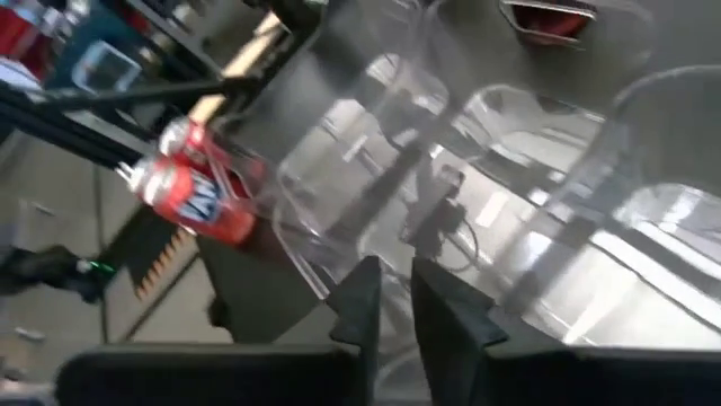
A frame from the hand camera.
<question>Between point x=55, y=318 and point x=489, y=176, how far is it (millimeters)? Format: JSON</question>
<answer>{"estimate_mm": 3751}</answer>
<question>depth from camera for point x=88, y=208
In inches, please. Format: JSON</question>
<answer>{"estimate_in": 130.5}</answer>
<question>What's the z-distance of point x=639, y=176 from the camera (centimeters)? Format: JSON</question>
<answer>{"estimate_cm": 26.6}</answer>
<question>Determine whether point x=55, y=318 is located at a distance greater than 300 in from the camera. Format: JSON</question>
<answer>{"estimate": false}</answer>
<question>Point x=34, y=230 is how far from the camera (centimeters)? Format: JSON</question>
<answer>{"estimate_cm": 348.6}</answer>
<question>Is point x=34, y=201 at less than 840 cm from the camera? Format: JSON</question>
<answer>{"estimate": true}</answer>
